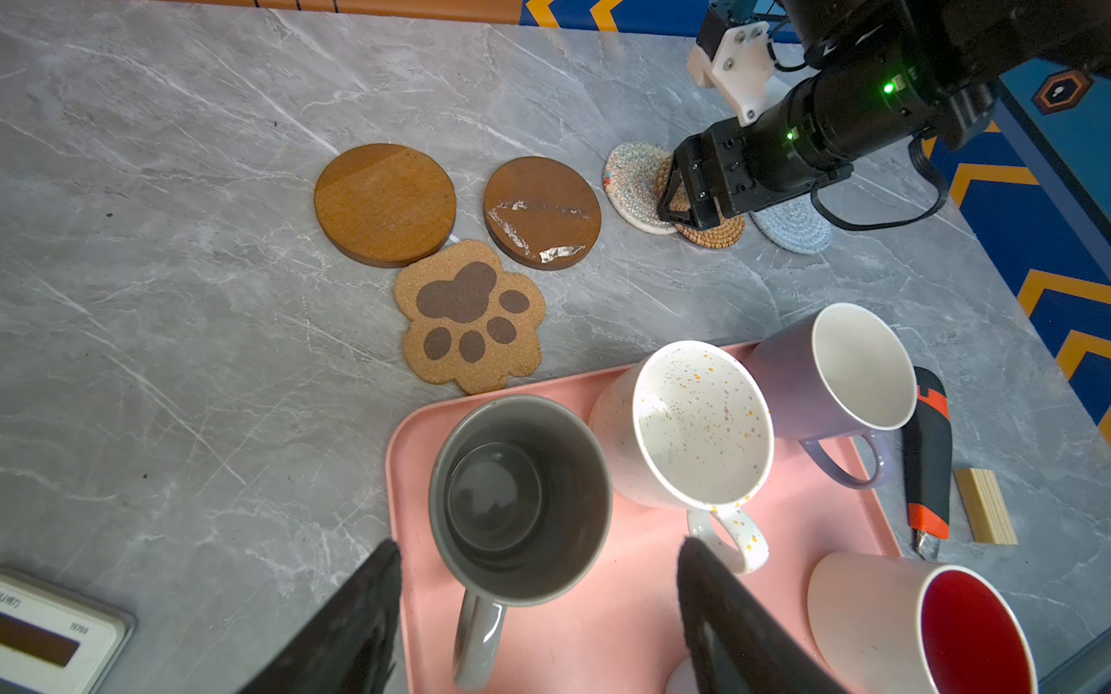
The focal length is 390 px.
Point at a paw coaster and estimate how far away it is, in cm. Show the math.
Pixel: (476, 309)
Opposite edges: (410, 326), (545, 306)
Size in the image = √((545 - 410)² + (326 - 306)²) = 136 px
Real size ≈ 10.8 cm
Depth = focal length · real size / size in the image = 390 · 10.8 / 136 = 31.0 cm
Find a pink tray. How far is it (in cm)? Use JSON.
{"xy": [599, 639], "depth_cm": 25.8}
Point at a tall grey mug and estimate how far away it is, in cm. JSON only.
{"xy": [858, 381], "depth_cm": 30.8}
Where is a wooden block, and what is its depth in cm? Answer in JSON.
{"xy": [989, 519], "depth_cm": 34.6}
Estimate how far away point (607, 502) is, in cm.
17.5
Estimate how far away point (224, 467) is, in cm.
24.5
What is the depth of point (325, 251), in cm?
30.5
